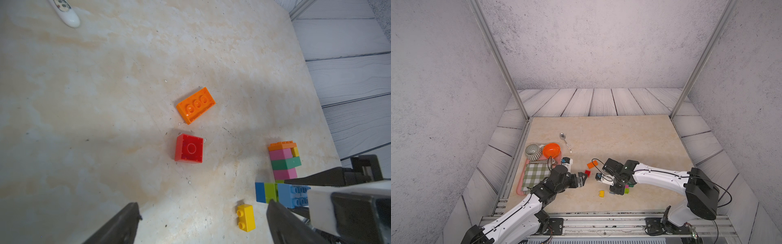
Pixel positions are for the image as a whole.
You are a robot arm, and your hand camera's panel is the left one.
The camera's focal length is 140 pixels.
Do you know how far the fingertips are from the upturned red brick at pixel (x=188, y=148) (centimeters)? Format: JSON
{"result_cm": 8.6}
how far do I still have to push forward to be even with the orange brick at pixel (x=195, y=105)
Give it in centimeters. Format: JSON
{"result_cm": 14.0}
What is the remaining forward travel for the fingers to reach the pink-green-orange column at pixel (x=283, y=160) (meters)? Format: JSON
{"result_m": 0.153}
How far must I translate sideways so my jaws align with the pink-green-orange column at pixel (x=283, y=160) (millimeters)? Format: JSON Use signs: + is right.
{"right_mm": 166}
